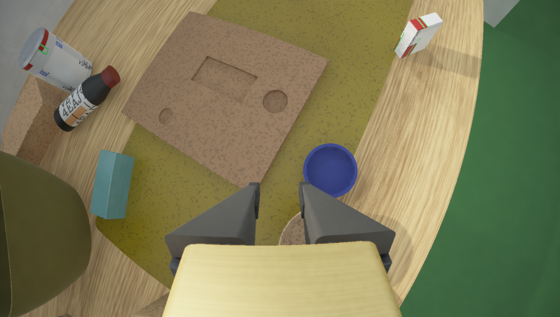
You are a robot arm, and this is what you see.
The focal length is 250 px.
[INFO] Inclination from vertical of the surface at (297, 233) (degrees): 55
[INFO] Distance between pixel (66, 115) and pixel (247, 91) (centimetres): 27
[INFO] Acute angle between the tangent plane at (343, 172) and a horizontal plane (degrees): 0
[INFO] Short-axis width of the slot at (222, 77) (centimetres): 4
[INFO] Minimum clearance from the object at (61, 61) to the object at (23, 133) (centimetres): 2
